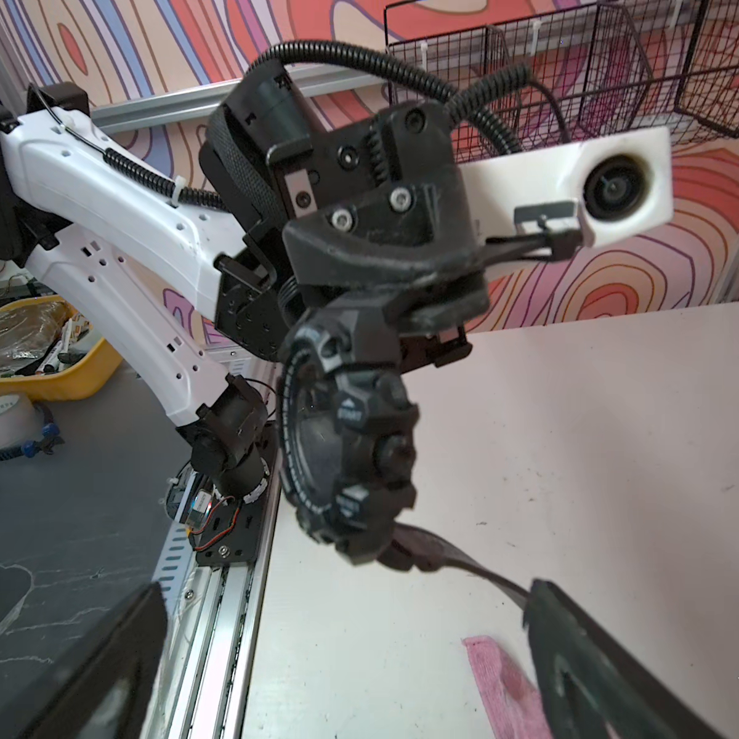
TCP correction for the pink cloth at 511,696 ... 5.2 inches to the right; 11.5 inches down
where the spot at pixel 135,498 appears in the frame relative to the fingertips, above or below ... above
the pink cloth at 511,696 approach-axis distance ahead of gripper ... 5.2 inches
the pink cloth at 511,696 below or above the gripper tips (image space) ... below
